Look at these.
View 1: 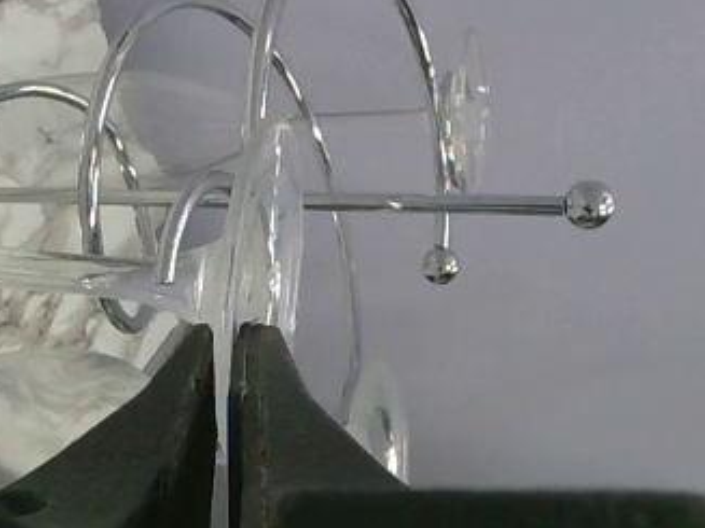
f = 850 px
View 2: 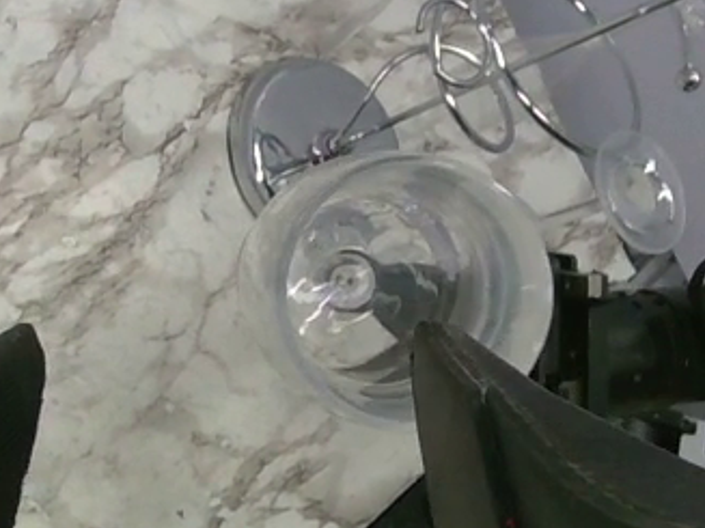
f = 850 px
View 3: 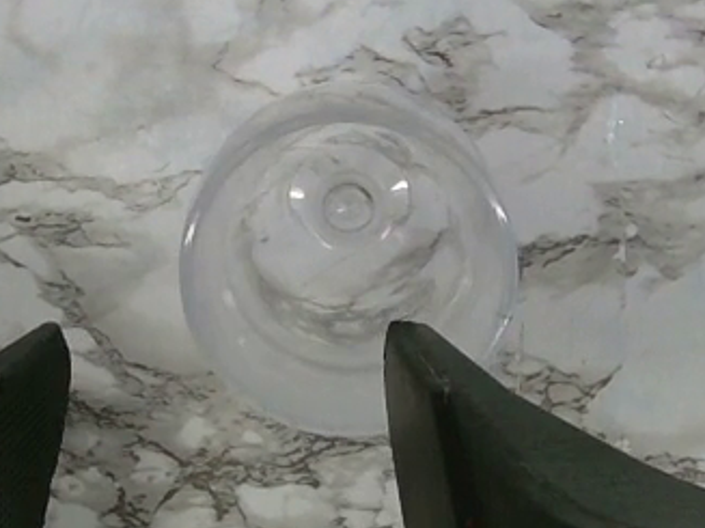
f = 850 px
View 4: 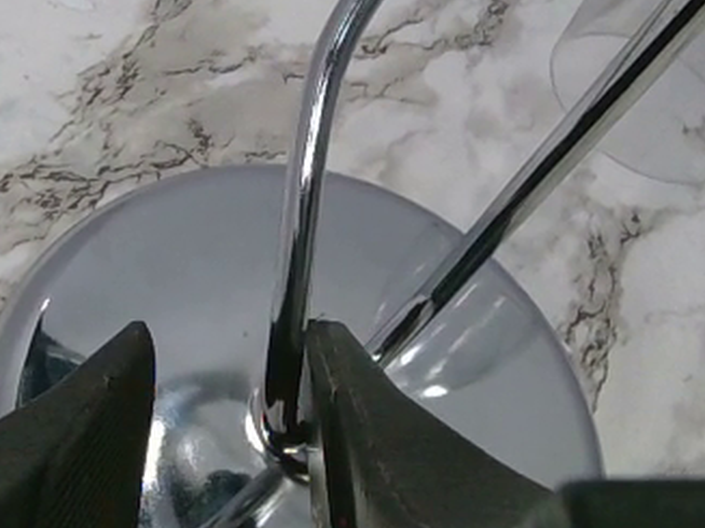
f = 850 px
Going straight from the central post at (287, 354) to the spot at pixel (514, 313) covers 90mm.
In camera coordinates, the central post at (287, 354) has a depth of 138mm.
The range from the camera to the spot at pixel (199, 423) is 176mm.
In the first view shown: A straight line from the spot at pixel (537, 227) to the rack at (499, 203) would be 369mm long.
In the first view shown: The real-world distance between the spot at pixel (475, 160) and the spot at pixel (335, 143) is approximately 285mm.
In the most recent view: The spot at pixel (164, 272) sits 191mm from the camera.
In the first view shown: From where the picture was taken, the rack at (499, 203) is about 250mm away.
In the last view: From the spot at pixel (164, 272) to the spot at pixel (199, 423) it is 37mm.
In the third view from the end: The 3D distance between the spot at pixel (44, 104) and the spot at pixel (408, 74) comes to 320mm.
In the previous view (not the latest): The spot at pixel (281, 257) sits 326mm from the camera.
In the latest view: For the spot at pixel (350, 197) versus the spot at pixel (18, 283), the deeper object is the spot at pixel (350, 197).
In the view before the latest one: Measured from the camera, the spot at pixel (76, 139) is 318mm away.
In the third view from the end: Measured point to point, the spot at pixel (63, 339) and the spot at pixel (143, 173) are 124mm apart.
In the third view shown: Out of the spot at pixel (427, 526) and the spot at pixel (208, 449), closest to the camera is the spot at pixel (427, 526).
